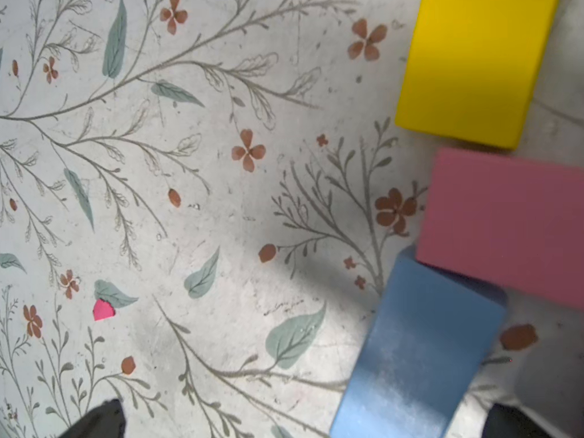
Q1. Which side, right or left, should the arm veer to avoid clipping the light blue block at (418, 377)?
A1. left

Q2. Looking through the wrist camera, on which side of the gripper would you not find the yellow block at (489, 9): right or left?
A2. left

